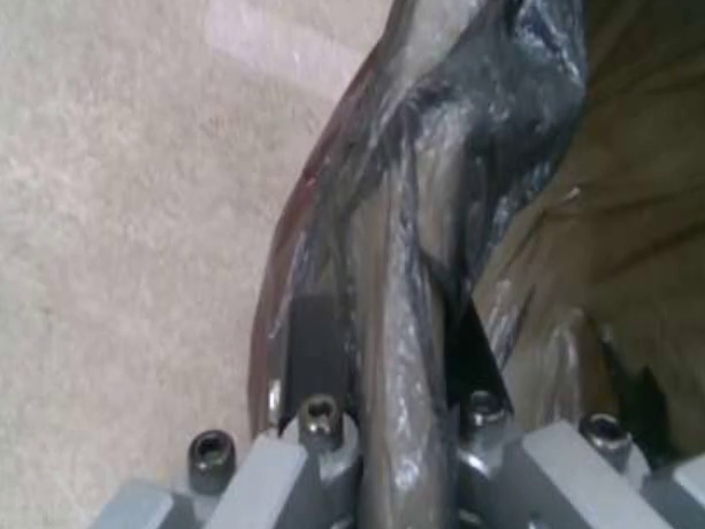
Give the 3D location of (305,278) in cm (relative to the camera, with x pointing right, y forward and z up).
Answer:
(-1.2, 14.1, -0.3)

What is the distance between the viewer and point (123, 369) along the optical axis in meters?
0.36

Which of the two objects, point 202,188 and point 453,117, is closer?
point 453,117

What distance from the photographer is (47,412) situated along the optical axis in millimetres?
344

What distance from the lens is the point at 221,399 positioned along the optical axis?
0.38 metres

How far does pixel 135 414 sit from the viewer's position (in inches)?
14.13

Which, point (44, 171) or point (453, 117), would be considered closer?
point (453, 117)

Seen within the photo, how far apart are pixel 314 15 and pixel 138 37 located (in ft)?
0.48

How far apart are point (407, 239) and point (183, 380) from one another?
0.979ft

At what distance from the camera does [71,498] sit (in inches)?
13.17

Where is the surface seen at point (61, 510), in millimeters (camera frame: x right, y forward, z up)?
(-178, 331, -112)

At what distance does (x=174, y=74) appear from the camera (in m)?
0.43

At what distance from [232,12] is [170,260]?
6.73 inches

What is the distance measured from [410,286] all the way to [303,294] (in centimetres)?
3.6

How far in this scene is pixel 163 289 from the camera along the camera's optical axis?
386 millimetres

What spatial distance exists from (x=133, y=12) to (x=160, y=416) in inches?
9.39

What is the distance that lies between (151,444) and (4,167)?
0.588 ft

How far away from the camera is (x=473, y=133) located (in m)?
0.12

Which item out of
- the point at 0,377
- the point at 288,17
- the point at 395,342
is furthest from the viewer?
the point at 288,17

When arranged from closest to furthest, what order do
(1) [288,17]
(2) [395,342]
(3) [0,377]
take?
1. (2) [395,342]
2. (3) [0,377]
3. (1) [288,17]

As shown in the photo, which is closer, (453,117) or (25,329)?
(453,117)

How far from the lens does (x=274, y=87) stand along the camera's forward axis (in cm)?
45.4

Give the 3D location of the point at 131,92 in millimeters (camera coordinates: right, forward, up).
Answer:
(-168, 415, 98)
